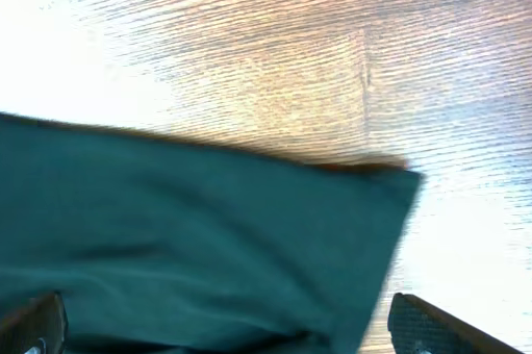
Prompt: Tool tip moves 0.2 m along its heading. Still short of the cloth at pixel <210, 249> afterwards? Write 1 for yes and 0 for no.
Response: 0

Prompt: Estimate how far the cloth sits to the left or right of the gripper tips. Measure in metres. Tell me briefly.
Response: 0.017 m left, more or less.

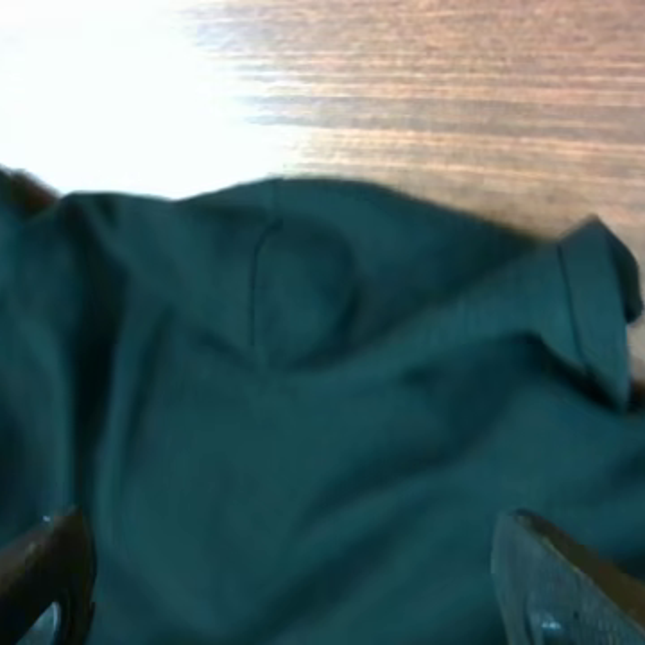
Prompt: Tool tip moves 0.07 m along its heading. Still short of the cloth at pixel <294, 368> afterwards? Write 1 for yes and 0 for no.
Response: 1

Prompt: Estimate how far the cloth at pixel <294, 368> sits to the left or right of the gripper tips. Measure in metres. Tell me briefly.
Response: 0.006 m left, more or less.

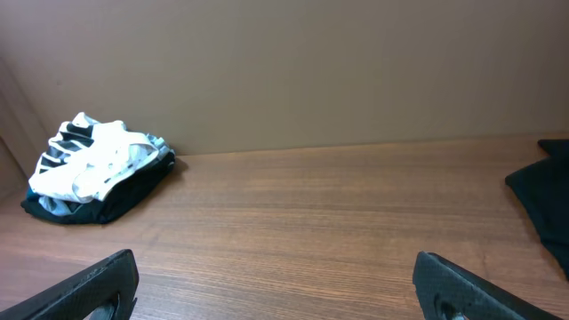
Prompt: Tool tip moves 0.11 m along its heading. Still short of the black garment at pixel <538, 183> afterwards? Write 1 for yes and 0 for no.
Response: 1

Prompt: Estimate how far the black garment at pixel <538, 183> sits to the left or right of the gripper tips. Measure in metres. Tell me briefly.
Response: 0.332 m right, more or less.

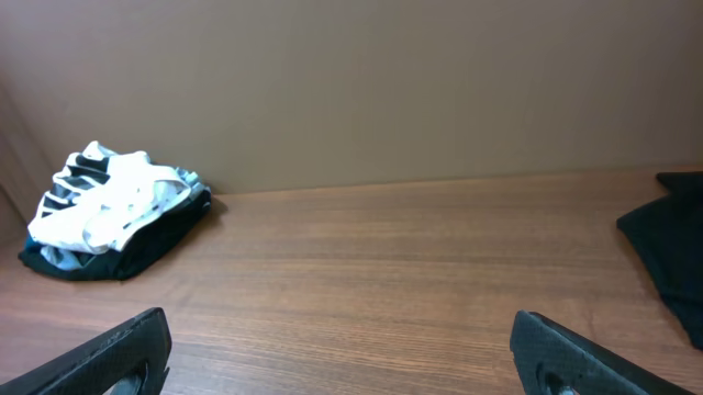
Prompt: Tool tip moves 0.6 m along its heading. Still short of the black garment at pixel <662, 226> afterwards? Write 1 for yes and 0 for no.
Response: 0

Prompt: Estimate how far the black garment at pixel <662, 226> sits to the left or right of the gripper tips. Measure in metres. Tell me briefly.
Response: 0.333 m right, more or less.

